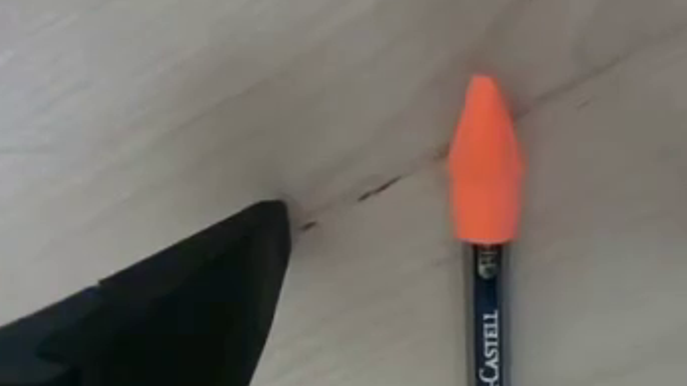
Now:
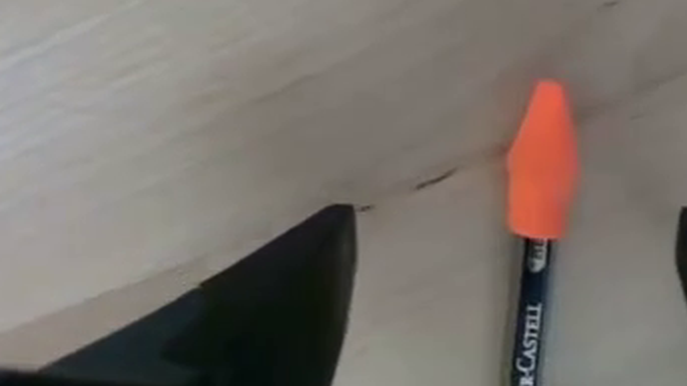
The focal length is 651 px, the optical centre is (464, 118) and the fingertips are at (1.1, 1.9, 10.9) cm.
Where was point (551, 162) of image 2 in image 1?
[492, 164]
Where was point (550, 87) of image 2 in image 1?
[482, 82]
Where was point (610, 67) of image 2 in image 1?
[549, 54]
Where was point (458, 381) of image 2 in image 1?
out of view
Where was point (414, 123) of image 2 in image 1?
[349, 131]
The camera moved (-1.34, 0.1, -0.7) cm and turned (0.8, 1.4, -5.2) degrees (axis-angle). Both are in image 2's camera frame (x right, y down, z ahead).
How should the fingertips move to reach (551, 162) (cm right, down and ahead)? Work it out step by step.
In image 1: (492, 164)
Lens distortion: small
Corrected for the turn = (492, 164) rotated by (-0.8, -1.4, 5.2) degrees = (471, 175)
Parallax in x = 471 - 551 = -80 px
Pixels from centre = 471 - 464 = 7 px
Depth = (focal length · move right - pixels from centre · move ahead) / parallax = (651 · (-1.34) - 7 · (-0.7)) / (-80) = (-872.34 - (-4.9)) / (-80) = -867.44 / (-80) = 10.8 cm
Right of the camera = (x - centre x) · depth / focal length = (551 - 464) · 10.8 / 651 = 1.4 cm
Down from the camera = (y - centre y) · depth / focal length = (162 - 118) · 10.8 / 651 = 0.7 cm
From the fingertips = (right, down, depth) - fingertips = (1.4, 0.7, 10.8) - (1.1, 1.9, 10.9) = (0.3, -1.2, -0.1) cm
Between the fingers? maybe
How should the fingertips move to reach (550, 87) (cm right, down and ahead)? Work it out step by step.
In image 1: (482, 82)
Lens distortion: small
Corrected for the turn = (482, 82) rotated by (-0.8, -1.4, 5.2) degrees = (469, 92)
Parallax in x = 469 - 550 = -81 px
Pixels from centre = 469 - 464 = 5 px
Depth = (focal length · move right - pixels from centre · move ahead) / parallax = (651 · (-1.34) - 5 · (-0.7)) / (-81) = (-872.34 - (-3.5)) / (-81) = -868.84 / (-81) = 10.7 cm
Right of the camera = (x - centre x) · depth / focal length = (550 - 464) · 10.7 / 651 = 1.4 cm
Down from the camera = (y - centre y) · depth / focal length = (87 - 118) · 10.7 / 651 = -0.5 cm
From the fingertips = (right, down, depth) - fingertips = (1.4, -0.5, 10.7) - (1.1, 1.9, 10.9) = (0.3, -2.4, -0.2) cm
Between the fingers? no
